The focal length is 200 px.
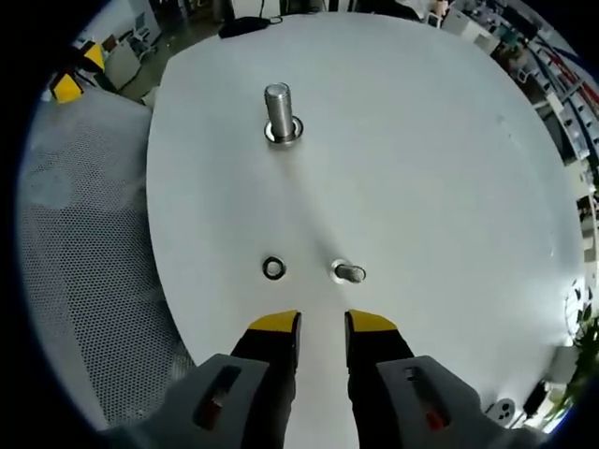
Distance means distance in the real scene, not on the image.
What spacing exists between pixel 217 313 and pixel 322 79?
296mm

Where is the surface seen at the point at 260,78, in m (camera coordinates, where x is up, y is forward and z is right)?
(0.200, 0.209, -0.072)

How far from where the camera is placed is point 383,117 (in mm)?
199

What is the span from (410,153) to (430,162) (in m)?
0.03

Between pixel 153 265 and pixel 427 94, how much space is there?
43.0 centimetres

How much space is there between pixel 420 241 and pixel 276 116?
0.17 meters

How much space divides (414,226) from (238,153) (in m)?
0.19

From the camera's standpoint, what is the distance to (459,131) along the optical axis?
20.5cm

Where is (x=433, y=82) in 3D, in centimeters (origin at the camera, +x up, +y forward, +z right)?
(24.6, 22.8, 20.8)

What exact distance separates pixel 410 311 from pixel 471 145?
0.24 m

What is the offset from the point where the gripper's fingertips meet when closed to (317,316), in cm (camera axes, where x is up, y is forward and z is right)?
(-2.2, 2.7, -0.7)

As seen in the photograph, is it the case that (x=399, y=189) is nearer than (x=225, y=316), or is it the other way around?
(x=225, y=316)

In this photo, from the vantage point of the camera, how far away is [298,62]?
21.9 cm

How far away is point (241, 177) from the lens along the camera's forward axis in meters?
0.18

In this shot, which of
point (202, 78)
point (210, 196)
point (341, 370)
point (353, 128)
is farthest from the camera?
point (202, 78)

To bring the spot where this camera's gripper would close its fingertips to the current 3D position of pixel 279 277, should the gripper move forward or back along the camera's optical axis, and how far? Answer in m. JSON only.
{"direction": "forward", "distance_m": 0.031}

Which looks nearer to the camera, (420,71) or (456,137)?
(456,137)

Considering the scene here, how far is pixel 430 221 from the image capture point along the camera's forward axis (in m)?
0.17

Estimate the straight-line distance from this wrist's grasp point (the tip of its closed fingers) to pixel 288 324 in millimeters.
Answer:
46

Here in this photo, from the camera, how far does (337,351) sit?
14.8 cm

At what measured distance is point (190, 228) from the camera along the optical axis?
0.17 m

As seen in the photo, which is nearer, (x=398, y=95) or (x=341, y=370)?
(x=341, y=370)

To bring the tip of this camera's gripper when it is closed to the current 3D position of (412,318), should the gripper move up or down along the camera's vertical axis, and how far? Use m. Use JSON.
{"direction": "down", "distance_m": 0.033}

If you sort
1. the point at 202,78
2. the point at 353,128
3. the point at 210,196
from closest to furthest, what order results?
the point at 210,196, the point at 353,128, the point at 202,78

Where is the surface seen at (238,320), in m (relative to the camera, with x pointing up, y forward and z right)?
(-0.084, 0.151, -0.066)

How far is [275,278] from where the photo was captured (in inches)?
6.24

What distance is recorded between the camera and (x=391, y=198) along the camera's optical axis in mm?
178
